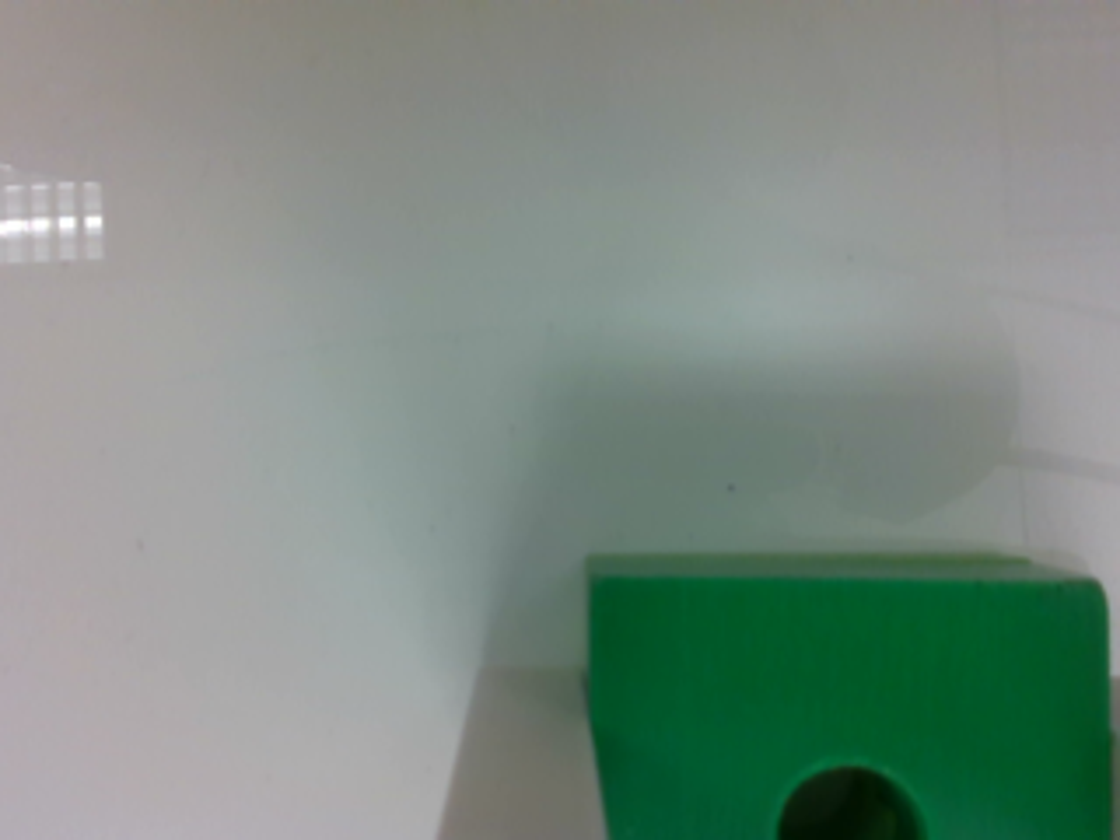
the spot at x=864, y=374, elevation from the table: 0.0 cm.
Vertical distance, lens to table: 15.2 cm.
